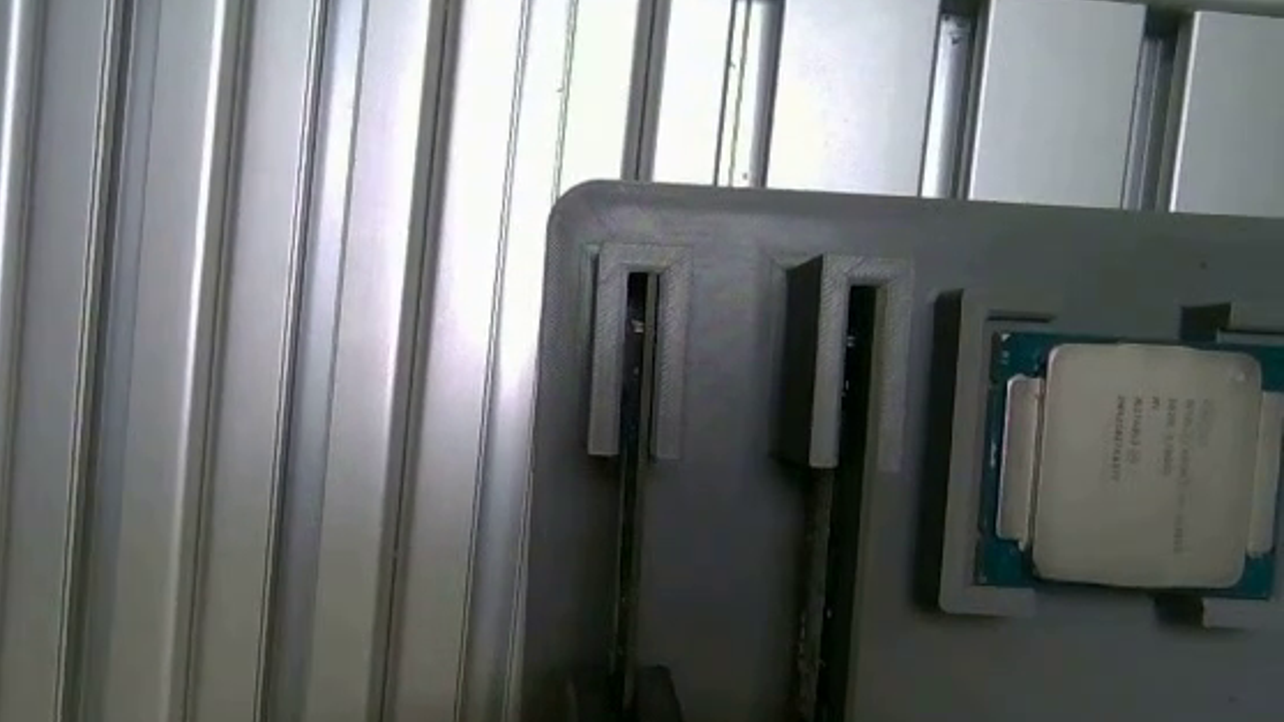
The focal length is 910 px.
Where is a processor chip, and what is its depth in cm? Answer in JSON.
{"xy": [1133, 453], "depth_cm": 15.5}
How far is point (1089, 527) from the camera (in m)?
0.156
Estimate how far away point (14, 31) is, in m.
0.175
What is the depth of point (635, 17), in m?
0.175
